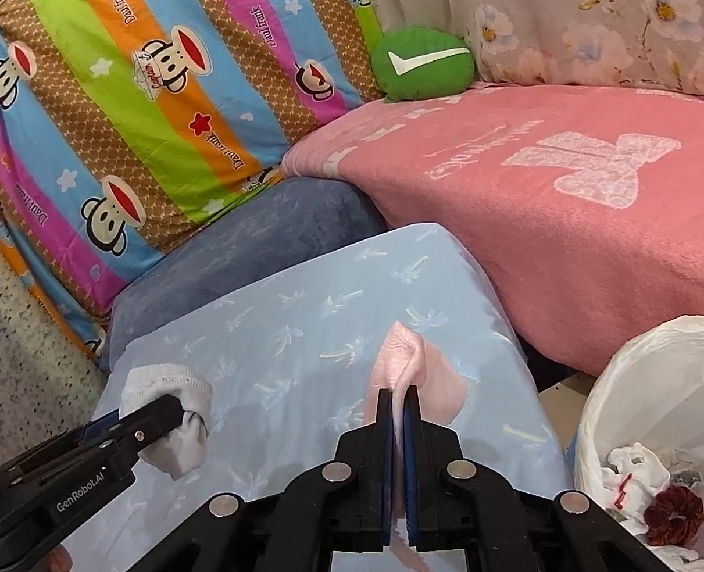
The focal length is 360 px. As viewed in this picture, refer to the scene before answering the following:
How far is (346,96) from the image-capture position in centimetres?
111.8

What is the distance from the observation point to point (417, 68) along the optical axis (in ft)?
3.432

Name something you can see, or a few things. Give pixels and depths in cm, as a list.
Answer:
- green cushion [422, 64]: 103.6 cm
- pink blanket [629, 273]: 28.5 cm
- thin pink cloth [417, 366]: 12.0 cm

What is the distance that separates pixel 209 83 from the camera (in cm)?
85.7

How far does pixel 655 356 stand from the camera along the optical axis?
207mm

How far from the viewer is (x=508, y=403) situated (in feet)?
0.804

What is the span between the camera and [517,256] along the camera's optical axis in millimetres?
430

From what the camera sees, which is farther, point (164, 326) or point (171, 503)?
point (164, 326)

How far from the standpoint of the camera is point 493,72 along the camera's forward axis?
3.241 ft

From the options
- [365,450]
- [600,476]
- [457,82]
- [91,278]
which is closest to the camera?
[365,450]

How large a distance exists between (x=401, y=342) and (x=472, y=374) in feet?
0.597

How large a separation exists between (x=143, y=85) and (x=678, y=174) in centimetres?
116.0

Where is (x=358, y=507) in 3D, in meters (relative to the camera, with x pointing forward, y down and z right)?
(0.069, 0.049, 0.000)

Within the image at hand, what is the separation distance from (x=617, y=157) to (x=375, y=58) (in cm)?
99.8

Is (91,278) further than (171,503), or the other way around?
(91,278)

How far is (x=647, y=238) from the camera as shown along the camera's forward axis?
0.852ft

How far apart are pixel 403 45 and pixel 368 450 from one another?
4.310 feet

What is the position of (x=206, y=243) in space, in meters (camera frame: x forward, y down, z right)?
(0.937, -0.120, -0.403)
